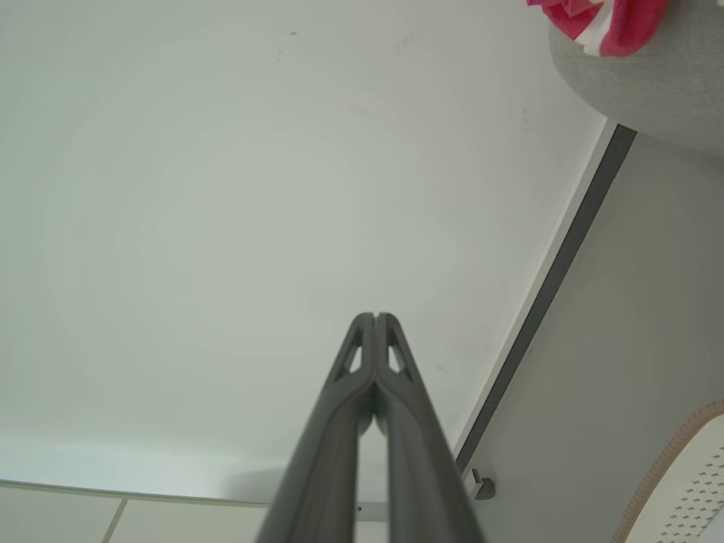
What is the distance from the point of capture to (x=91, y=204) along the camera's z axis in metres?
0.68

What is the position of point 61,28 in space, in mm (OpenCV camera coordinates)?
(-431, -349, 552)

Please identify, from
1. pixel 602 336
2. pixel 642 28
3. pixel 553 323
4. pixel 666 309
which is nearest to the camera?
pixel 642 28

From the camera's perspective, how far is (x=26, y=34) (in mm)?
552

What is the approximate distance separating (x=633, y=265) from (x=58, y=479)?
150.6 cm

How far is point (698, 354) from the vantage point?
0.46m

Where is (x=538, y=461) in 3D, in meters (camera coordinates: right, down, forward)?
(0.386, 0.417, 0.755)

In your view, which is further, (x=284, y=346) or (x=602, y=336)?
(x=284, y=346)

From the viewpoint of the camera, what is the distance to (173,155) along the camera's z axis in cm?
64.4

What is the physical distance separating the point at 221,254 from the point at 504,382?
2.414ft

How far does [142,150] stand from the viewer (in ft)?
2.09

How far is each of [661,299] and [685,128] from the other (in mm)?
389

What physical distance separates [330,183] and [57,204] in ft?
1.59

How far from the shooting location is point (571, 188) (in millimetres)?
685

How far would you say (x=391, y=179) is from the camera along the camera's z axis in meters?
0.67

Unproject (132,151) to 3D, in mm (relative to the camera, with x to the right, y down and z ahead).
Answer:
(-380, -198, 638)

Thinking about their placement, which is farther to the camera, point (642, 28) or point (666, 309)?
point (666, 309)

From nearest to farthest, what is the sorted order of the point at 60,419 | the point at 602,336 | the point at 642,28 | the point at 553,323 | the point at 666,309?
the point at 642,28, the point at 666,309, the point at 602,336, the point at 553,323, the point at 60,419

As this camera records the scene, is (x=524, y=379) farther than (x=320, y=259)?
Yes

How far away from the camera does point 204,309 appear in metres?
0.79

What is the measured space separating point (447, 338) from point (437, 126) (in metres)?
0.46

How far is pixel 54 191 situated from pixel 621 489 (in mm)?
1077

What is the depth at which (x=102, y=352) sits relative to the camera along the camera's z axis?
833 millimetres
